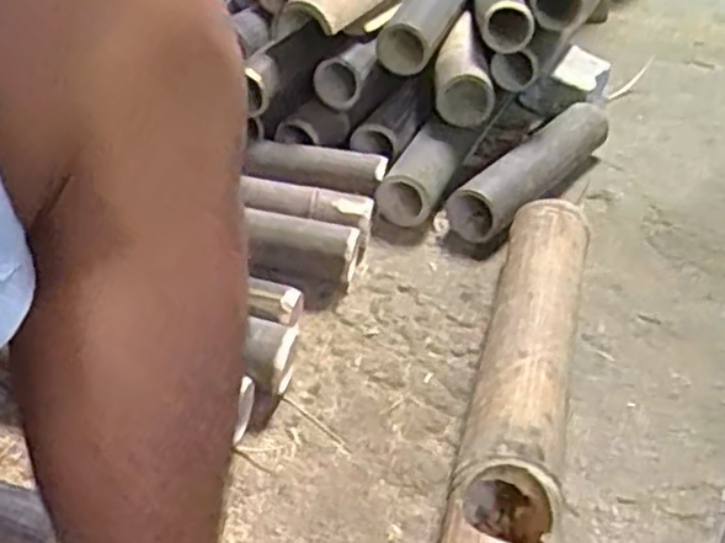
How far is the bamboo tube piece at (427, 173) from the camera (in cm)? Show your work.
Opposite edges: (452, 126), (390, 223)
Physical span ≈ 13.6 cm
Span in the image = sqrt((452 - 390)^2 + (223 - 126)^2) = 115 px
Focal length ≈ 850 px
Distance from the camera = focal length * physical span / span in the image = 850 * 13.6 / 115 = 100.5 cm
